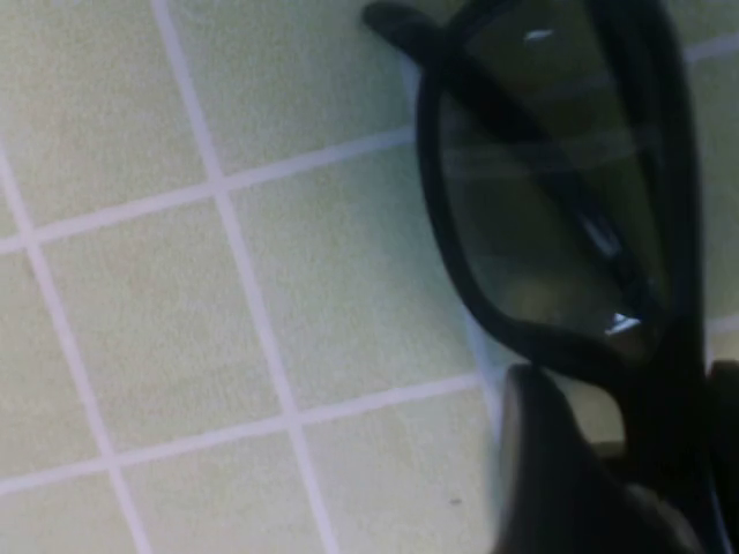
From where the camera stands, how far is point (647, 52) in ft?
0.41

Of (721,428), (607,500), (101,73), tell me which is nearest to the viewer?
(607,500)

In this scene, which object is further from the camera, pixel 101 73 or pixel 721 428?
pixel 101 73

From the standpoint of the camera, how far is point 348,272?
14.2 centimetres

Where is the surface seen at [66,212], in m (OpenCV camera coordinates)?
(-0.061, -0.016, 0.144)

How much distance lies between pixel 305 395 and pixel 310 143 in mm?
52

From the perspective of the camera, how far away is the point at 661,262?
0.13 meters

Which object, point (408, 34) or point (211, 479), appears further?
point (211, 479)

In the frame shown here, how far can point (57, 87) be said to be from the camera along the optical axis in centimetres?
13.9

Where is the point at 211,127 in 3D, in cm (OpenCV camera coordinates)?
(-3.0, -3.2, 13.8)

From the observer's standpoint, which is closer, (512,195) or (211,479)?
(512,195)

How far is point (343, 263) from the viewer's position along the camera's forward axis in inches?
5.57

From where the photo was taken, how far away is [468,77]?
0.415 feet

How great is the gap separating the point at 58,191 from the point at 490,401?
9.8 cm

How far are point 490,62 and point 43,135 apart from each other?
0.291 ft

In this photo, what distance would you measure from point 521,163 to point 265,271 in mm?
55

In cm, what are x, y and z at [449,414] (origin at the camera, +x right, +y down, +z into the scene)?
(1.7, 2.6, 14.6)

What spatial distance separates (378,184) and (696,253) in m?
0.06

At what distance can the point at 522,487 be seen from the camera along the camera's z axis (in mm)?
79

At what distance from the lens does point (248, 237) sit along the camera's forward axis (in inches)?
5.59

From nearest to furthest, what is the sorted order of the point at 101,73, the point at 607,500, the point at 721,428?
the point at 607,500, the point at 721,428, the point at 101,73

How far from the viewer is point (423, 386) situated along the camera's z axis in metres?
0.14

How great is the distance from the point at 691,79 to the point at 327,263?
7.6cm
